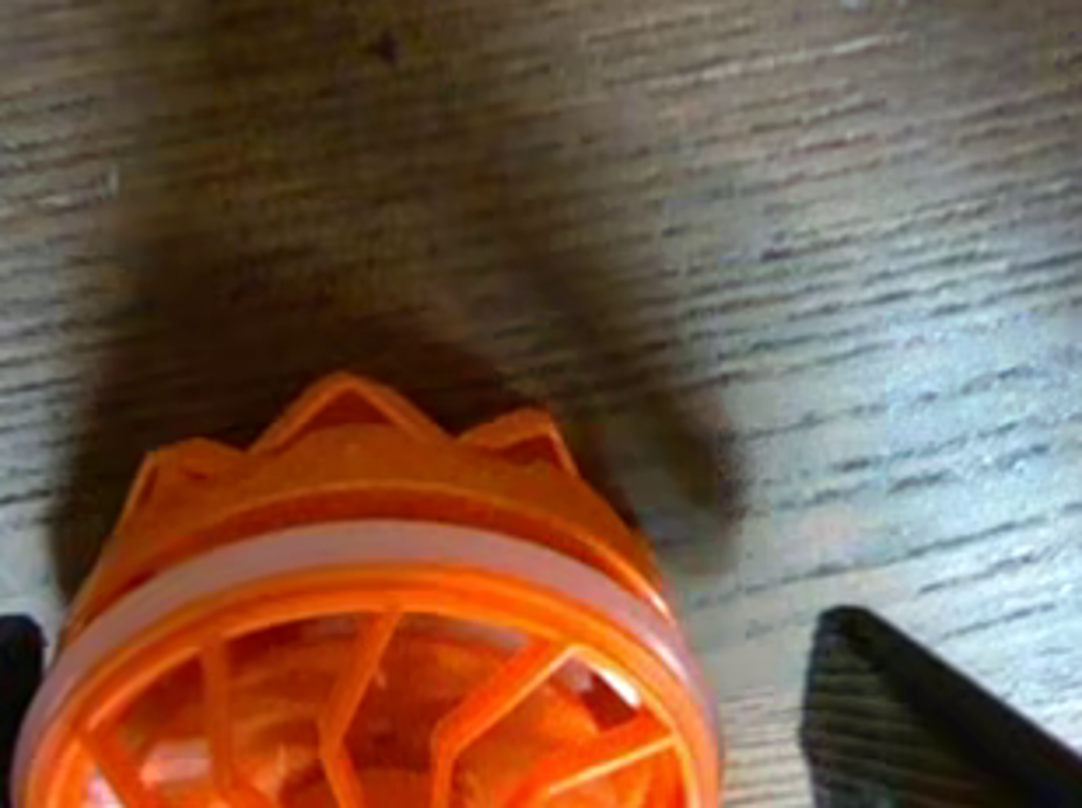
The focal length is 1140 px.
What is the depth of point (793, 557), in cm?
10.6
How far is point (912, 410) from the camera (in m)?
0.099
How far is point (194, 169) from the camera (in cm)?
8.5
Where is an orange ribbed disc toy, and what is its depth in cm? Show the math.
Position in the image: (372, 708)
Edge pixels: (68, 636), (681, 636)
Size in pixels = 681 - 68 = 613 px
True size: about 4.4 cm
Distance = focal length * true size / size in pixels = 1140 * 4.4 / 613 = 8.2 cm
